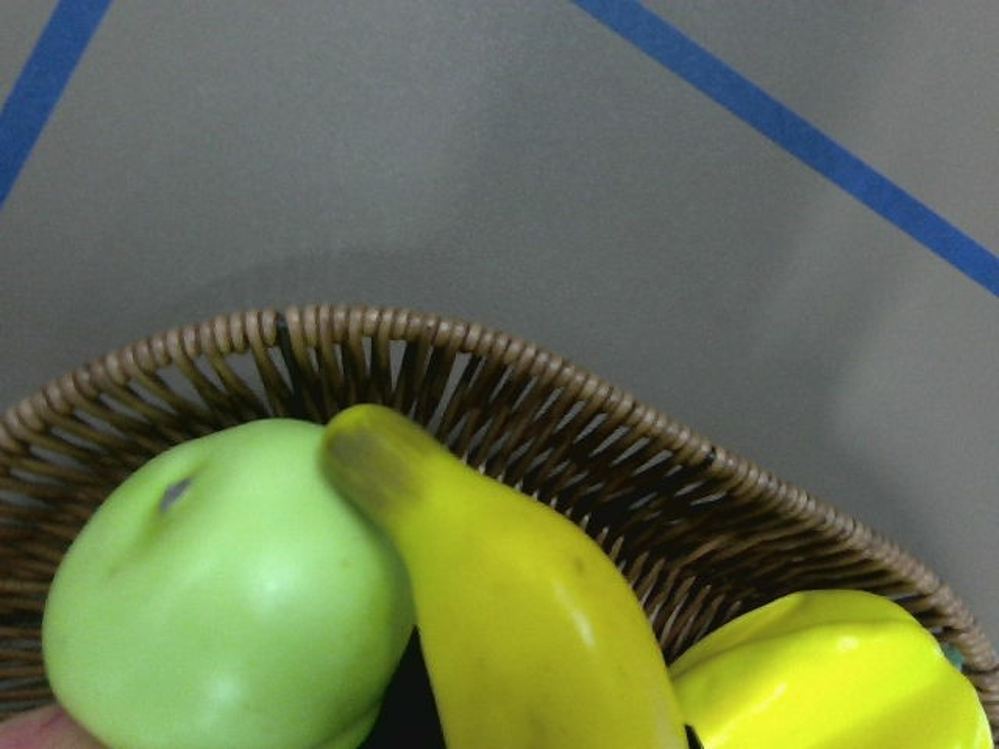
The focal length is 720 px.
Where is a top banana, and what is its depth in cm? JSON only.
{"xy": [542, 654], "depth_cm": 10.7}
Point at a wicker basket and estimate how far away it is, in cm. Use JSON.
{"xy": [709, 534], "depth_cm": 19.5}
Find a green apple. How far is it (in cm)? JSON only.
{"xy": [230, 609], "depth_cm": 12.5}
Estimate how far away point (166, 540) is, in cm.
13.1
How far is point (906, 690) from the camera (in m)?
0.164
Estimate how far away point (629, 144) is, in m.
0.201
